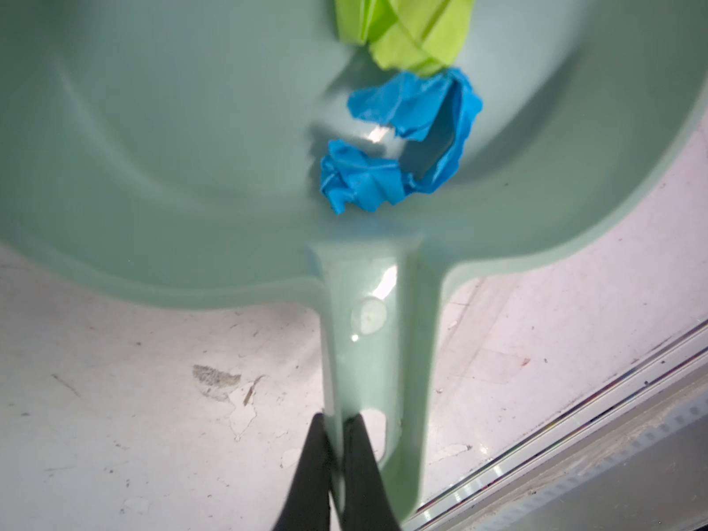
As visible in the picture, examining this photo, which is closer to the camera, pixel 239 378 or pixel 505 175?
pixel 505 175

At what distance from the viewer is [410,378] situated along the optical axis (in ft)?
0.273

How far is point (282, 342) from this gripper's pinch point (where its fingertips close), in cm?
3.7

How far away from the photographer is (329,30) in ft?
0.226

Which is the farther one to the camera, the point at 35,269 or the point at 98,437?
the point at 98,437

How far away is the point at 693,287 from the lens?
149 millimetres

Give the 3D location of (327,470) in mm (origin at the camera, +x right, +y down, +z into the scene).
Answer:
(-7, 46, 72)

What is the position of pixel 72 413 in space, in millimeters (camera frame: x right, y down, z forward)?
(-110, 54, 111)

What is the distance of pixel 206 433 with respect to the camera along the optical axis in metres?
0.134

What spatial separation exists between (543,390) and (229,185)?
188mm

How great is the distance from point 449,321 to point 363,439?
0.203 feet

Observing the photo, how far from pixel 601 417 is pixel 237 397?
0.776ft

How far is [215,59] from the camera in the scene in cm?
6.7

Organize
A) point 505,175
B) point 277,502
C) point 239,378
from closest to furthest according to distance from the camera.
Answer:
point 505,175, point 239,378, point 277,502

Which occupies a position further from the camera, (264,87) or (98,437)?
(98,437)

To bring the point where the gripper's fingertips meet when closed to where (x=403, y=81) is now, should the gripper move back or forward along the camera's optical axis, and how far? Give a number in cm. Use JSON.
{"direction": "back", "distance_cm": 2.7}

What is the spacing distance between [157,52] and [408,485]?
0.124 metres

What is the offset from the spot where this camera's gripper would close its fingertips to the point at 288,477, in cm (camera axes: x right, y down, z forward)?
(-3.2, 6.2, 7.4)

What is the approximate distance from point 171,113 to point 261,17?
29 mm

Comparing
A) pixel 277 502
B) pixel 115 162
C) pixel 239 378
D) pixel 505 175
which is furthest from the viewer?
pixel 277 502

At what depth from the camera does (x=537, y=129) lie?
0.288 feet

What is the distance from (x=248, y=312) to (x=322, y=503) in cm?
6.0

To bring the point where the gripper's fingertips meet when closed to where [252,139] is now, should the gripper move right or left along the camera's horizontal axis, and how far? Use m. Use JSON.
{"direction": "left", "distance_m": 0.021}

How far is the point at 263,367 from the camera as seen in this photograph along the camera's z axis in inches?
4.69

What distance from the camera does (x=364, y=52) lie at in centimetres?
7.2

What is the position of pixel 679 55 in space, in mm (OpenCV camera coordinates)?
(70, -42, 68)

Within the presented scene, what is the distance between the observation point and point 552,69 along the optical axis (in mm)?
82
